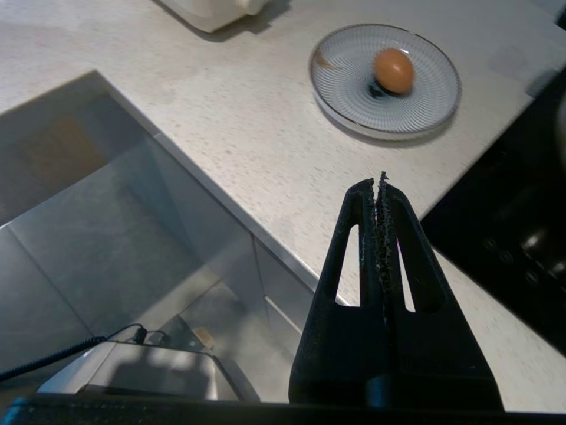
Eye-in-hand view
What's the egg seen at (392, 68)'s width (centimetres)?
The egg seen at (392, 68): about 4.6 cm.

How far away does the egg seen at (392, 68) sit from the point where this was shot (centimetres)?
About 44.1 cm from the camera.

